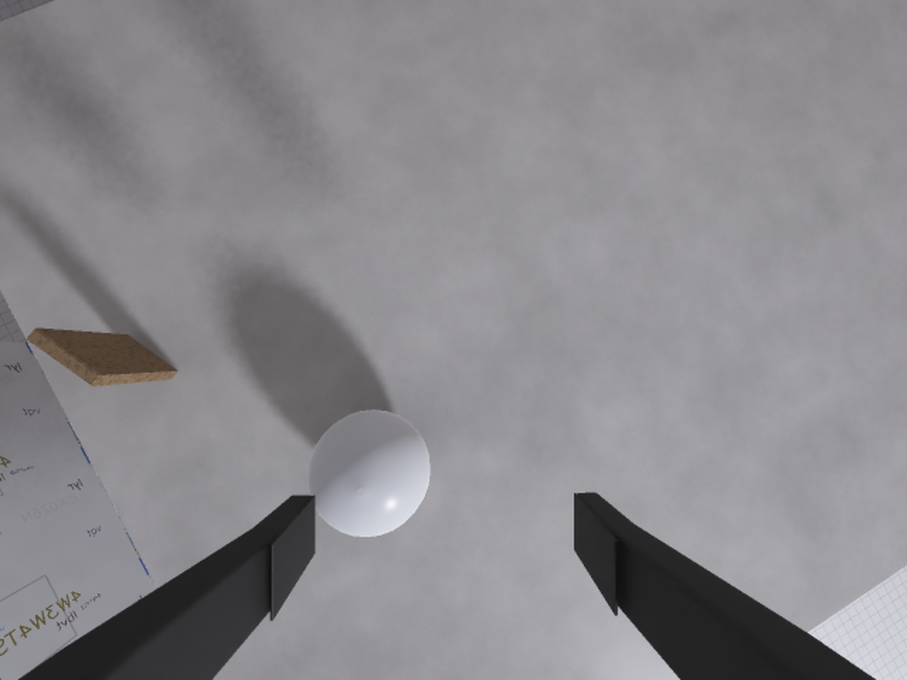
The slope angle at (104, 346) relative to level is 90 deg.
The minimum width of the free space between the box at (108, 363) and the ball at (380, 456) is 104 mm.
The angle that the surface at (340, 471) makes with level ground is 24 deg.
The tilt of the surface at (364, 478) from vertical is 80 deg.
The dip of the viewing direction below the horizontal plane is 85 deg.
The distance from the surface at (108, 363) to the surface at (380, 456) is 150 mm.
